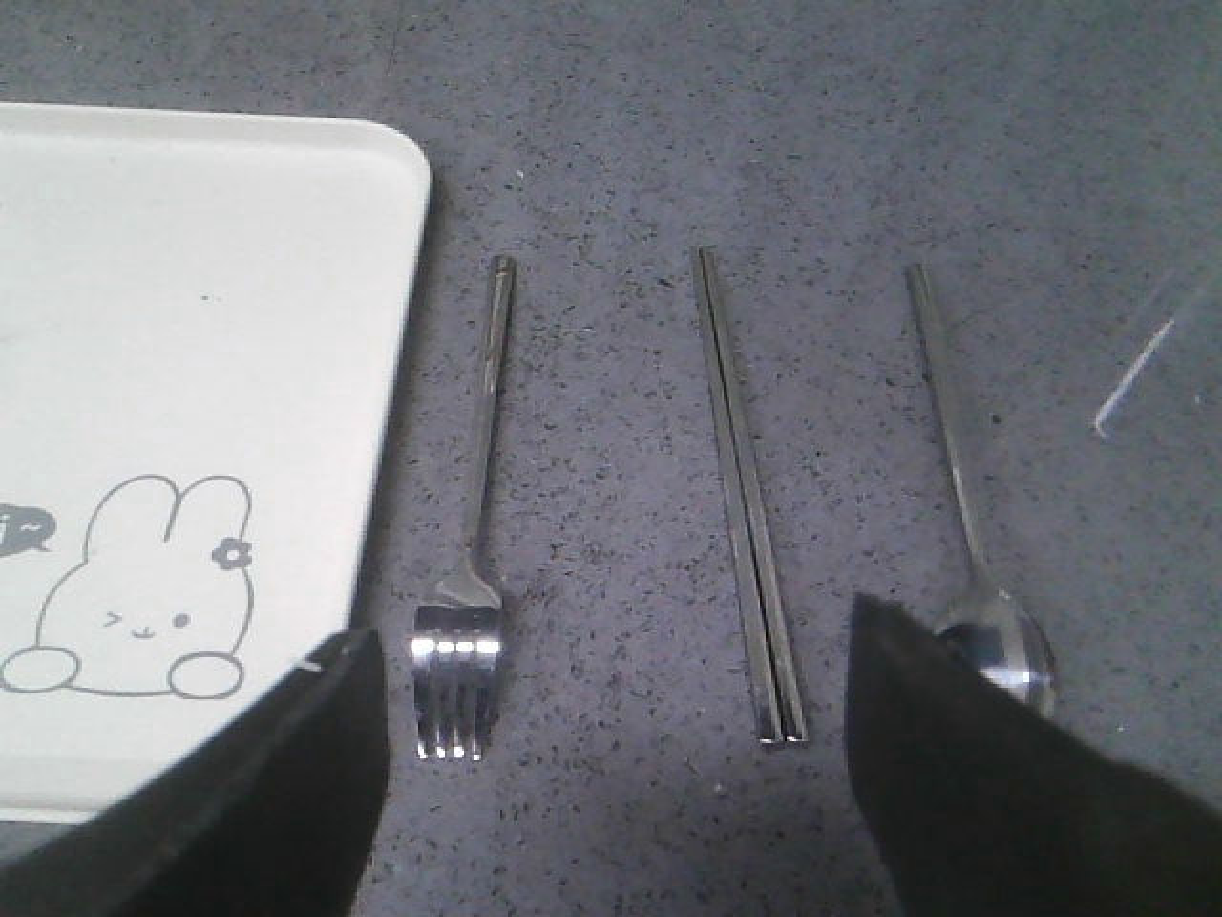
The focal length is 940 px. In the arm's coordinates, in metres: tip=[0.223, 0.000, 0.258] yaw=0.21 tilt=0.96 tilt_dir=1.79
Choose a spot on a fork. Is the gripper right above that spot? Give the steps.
Fork: pixel (470, 516)
Going straight down, the gripper lands at: (638, 896)
Error right in the image ≈ -0.050 m
Error up in the image ≈ 0.108 m
Image right, in the arm's axes = (cos(yaw), sin(yaw)) = (cos(0.21), sin(0.21)) = (0.978, 0.208)
Image up, in the arm's axes = (-sin(yaw), cos(yaw)) = (-0.208, 0.978)
Move = error right × image right + error up × image up = -0.050 × (0.978, 0.208) + 0.108 × (-0.208, 0.978) = (-0.071, 0.095) m
Goal = tip + move = (0.223, 0.000) + (-0.071, 0.095) = (0.152, 0.095) m
Distance to move = √((-0.071)² + 0.095²) = 0.119 m
Lined up (within 0.02 m)? 0.119 ≥ 0.02, so no
